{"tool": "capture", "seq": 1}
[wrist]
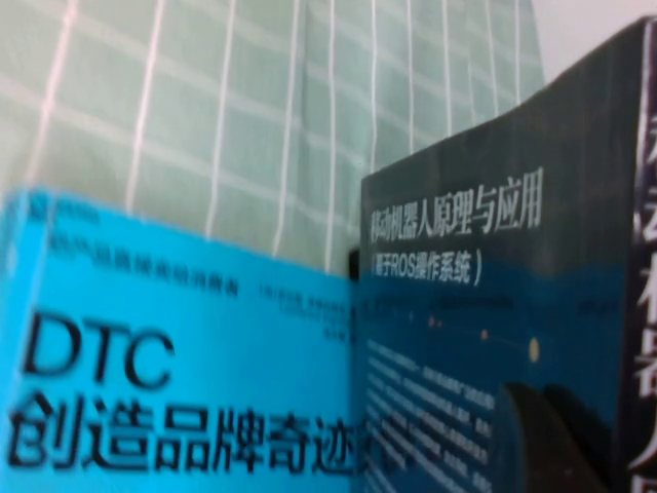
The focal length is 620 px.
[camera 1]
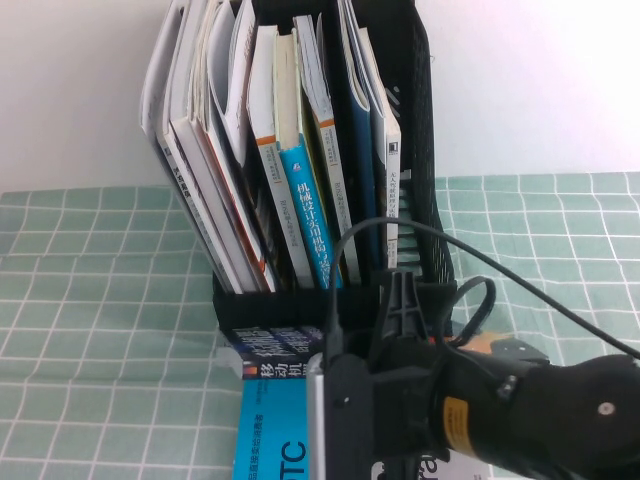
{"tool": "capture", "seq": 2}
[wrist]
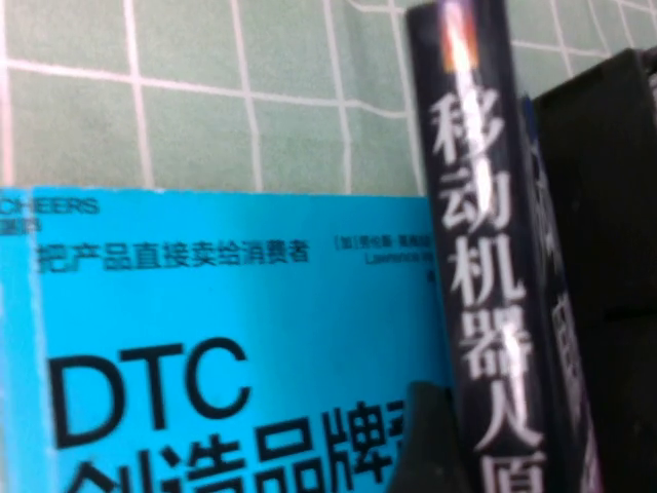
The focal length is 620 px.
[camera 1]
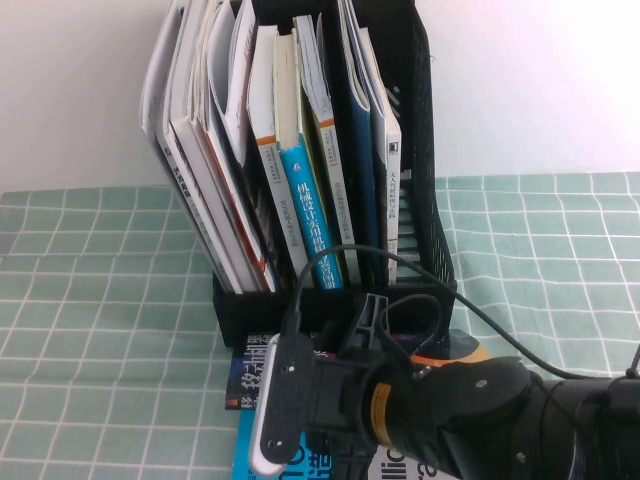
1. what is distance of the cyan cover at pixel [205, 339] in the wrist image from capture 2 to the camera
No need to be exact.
0.17 metres from the camera.
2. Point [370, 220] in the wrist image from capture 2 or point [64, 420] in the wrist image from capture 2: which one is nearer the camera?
Point [64, 420] in the wrist image from capture 2, I think.
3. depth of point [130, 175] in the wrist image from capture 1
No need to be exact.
0.26 metres.
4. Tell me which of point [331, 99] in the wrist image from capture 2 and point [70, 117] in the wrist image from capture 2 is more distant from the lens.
The farther one is point [331, 99] in the wrist image from capture 2.
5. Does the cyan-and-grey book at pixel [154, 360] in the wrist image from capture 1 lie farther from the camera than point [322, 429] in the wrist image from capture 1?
no
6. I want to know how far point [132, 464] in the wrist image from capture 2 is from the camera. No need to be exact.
Point [132, 464] in the wrist image from capture 2 sits about 0.15 metres away.
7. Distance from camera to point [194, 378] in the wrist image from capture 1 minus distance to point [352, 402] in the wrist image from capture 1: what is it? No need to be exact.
About -0.05 metres.
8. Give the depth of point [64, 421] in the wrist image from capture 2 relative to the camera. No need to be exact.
Depth: 0.15 metres.
